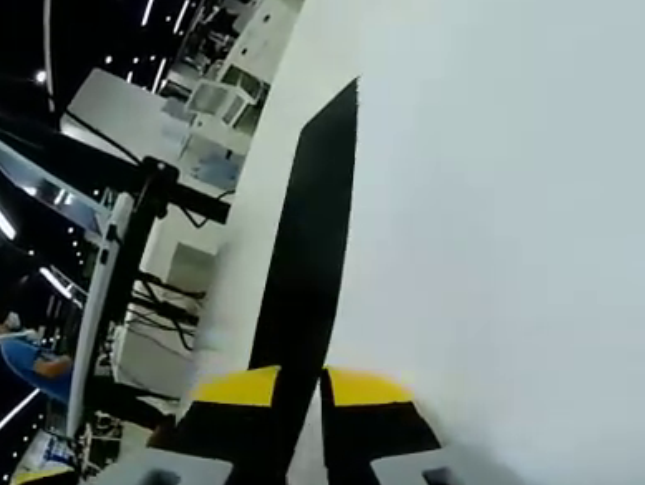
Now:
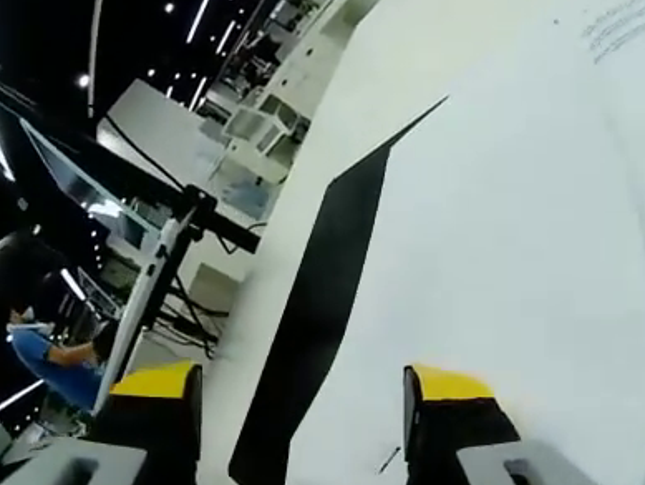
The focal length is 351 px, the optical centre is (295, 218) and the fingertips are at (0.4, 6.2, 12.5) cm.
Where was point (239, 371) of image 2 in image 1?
[225, 359]
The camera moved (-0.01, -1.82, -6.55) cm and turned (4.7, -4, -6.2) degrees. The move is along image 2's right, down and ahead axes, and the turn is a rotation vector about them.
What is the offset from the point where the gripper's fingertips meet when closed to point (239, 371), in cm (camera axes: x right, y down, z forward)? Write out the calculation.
In image 1: (225, 359)
Lens distortion: too large to triangulate
Depth by eye ~ 34.1 cm
Right of the camera ~ -5.9 cm
Down from the camera ~ 16.0 cm
From the fingertips = (right, down, depth) - fingertips = (-5.9, 16.0, 34.1) - (0.4, 6.2, 12.5) = (-6.3, 9.8, 21.6) cm
Between the fingers? no
